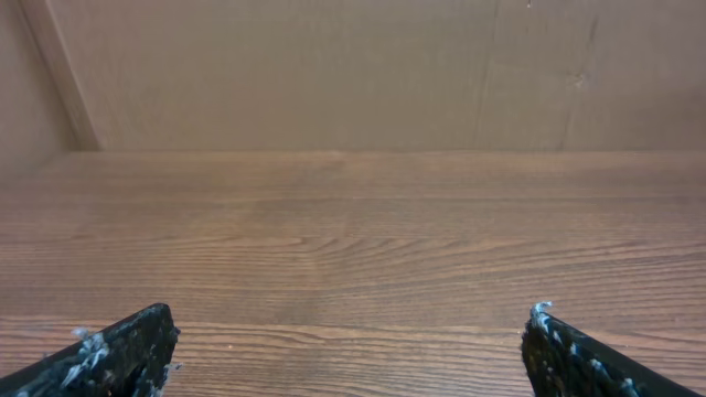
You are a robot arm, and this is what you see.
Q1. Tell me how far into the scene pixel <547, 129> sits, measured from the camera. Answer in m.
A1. 0.593 meters from the camera.

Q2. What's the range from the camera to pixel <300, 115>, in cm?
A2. Approximately 60.6 centimeters.

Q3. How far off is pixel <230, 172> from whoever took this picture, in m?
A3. Pixel <230, 172> sits about 0.563 meters away.

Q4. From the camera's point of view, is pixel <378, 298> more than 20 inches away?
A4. No

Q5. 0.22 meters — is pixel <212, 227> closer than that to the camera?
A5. No

